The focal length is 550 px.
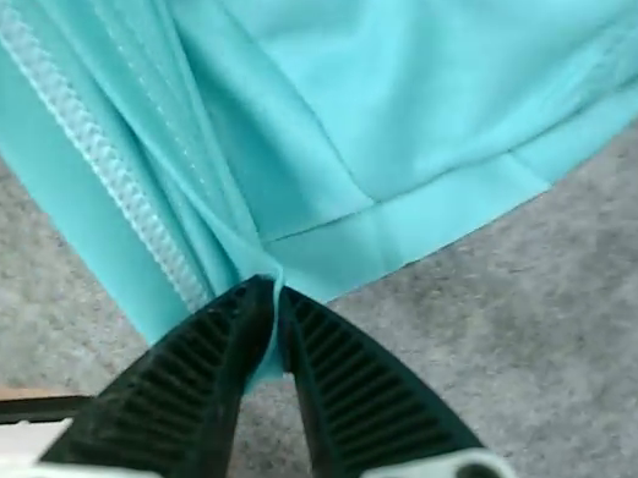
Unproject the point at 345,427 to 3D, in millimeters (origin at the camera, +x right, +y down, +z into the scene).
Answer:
(4, 30, 90)

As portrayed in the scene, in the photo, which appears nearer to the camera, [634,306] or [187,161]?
[187,161]

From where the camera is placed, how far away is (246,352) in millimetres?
114

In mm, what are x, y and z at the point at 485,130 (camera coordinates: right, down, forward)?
(39, -25, 129)

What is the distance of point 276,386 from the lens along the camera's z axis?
6.87 inches

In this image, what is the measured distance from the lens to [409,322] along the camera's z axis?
15.9 cm

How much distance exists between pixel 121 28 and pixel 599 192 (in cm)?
11.6

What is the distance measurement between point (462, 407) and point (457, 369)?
0.052ft

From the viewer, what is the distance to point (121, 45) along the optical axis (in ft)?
0.378

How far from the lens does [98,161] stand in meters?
0.123

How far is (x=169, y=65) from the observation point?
12.0cm

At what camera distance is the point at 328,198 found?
14.0cm

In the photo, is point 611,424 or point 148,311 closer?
point 148,311

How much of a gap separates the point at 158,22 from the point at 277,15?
25 mm

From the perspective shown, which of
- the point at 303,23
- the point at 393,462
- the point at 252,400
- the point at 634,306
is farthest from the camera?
the point at 252,400

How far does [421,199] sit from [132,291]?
0.074m

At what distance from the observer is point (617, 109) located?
0.410 ft

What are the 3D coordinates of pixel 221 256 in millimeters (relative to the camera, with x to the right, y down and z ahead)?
(-24, 4, 134)

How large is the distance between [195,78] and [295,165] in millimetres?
31

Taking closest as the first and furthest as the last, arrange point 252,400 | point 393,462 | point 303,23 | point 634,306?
point 393,462 → point 303,23 → point 634,306 → point 252,400

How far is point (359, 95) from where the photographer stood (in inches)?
5.00

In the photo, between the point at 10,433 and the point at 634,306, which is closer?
the point at 634,306
